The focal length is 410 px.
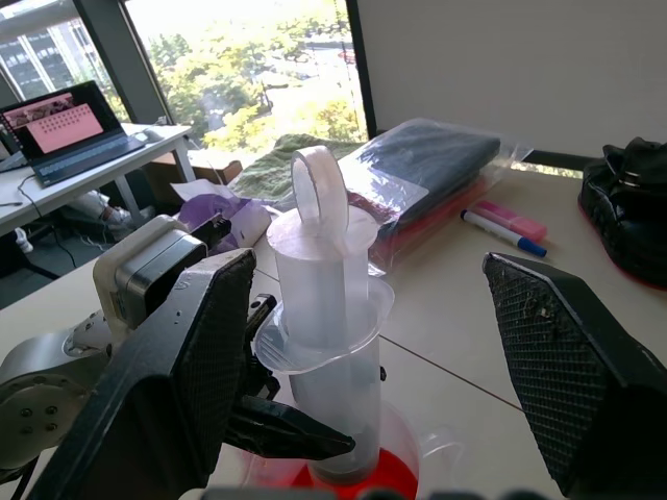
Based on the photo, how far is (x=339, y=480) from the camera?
0.630 feet

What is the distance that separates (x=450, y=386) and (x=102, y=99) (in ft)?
5.076

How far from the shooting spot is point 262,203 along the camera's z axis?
2.112 ft

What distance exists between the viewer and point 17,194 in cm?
126.8

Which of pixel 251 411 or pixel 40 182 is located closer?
pixel 251 411

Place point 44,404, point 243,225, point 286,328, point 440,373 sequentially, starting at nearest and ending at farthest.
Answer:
point 286,328, point 44,404, point 440,373, point 243,225

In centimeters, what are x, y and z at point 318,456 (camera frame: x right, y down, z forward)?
(-0.4, 8.4, 16.8)

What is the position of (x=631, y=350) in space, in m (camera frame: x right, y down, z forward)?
(0.045, 0.015, 0.061)

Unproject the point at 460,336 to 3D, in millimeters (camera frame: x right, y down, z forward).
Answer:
(127, 83, 397)

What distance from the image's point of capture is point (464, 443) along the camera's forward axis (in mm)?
313

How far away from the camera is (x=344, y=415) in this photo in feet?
0.558

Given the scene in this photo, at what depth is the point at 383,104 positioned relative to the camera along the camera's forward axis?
107.9 cm

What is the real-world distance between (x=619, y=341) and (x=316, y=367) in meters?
0.108

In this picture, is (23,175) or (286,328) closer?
(286,328)

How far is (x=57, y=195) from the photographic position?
1.215m

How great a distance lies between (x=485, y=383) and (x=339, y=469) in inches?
8.30

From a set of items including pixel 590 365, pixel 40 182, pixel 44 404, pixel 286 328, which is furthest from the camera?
pixel 40 182

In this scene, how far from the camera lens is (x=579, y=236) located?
0.474 meters

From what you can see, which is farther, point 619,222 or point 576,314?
point 619,222

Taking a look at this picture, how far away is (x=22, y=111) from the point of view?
1337 millimetres

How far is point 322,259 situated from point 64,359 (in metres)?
0.188

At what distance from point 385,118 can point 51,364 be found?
1.009 metres

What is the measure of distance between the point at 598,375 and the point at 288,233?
0.102 m
